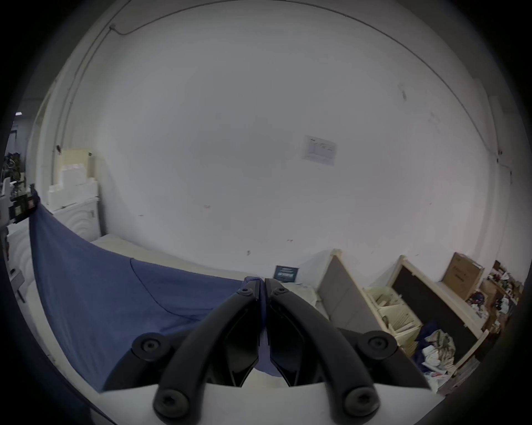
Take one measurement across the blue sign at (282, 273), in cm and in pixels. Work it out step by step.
Physical size ~ 17.1 cm
Edge pixels: (274, 273), (296, 275)
Apparent size = sqrt((296 - 274)**2 + (275 - 273)**2) = 22 px
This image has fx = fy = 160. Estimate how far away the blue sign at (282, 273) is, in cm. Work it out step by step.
Distance from the camera = focal length * physical size / apparent size = 160 * 17.1 / 22 = 124.4 cm
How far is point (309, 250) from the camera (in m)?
1.10
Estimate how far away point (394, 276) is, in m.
1.13
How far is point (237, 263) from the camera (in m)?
1.15
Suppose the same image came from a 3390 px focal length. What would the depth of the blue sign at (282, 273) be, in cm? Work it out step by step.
Distance from the camera = focal length * physical size / apparent size = 3390 * 17.1 / 22 = 2635.0 cm
